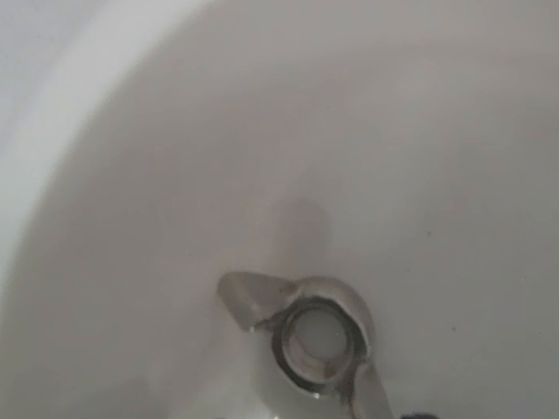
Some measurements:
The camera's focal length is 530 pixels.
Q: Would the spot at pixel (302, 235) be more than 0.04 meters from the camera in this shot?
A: Yes
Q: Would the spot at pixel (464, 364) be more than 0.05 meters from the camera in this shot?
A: Yes
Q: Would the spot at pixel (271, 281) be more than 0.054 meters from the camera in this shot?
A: Yes
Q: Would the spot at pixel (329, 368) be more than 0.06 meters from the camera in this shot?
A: Yes
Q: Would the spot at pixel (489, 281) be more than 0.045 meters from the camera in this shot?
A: Yes
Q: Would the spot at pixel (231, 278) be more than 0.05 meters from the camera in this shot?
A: Yes
